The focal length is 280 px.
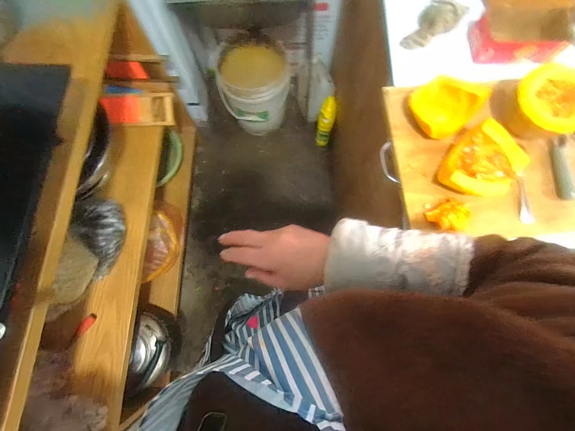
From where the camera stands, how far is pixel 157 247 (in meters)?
1.036

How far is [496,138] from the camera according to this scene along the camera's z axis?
0.445m

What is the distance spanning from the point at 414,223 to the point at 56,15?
0.896m

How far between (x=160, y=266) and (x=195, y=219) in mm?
353

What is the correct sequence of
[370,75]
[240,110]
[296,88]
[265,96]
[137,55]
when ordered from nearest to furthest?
[137,55], [370,75], [265,96], [240,110], [296,88]

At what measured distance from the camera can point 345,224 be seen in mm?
334

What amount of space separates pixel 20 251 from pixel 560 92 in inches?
37.39

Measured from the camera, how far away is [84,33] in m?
0.624

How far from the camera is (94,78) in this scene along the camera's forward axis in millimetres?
592

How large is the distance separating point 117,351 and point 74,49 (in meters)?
0.744

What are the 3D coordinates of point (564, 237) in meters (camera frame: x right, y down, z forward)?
(0.550, 0.043, 0.547)

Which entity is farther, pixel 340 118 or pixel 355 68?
pixel 340 118

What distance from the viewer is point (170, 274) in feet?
3.528

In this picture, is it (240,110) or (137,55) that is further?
(240,110)

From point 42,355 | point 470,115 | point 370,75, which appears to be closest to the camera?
point 470,115

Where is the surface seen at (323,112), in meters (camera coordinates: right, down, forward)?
(0.159, -0.457, 1.226)

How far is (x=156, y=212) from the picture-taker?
3.385 ft

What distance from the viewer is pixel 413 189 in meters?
0.494

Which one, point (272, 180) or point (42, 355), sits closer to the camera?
point (42, 355)

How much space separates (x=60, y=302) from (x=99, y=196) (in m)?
0.292

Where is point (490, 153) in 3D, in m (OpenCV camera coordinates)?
(0.340, -0.103, 0.461)

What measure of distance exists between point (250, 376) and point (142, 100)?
98.4 centimetres

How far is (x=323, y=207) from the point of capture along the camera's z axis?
1.363 m
